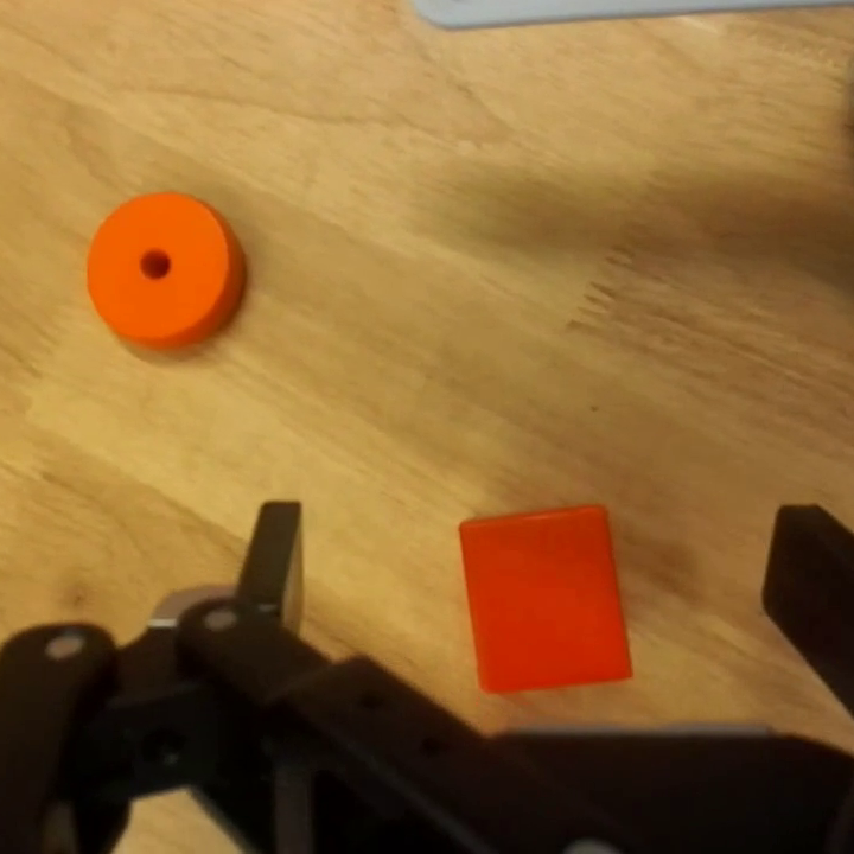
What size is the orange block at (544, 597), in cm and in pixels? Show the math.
Actual span ≈ 3.2 cm
Edges: (533, 513), (557, 686)
Apparent span = √((557 − 533)² + (686 − 513)²) = 175 px
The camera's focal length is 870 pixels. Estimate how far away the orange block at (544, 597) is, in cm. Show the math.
Depth = focal length × actual span / apparent span = 870 × 3.2 / 175 = 15.9 cm
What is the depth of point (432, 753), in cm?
8.4
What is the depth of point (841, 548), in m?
0.137
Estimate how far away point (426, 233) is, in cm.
20.3
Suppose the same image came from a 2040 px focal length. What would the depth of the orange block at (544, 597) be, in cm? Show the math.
Depth = focal length × actual span / apparent span = 2040 × 3.2 / 175 = 37.3 cm
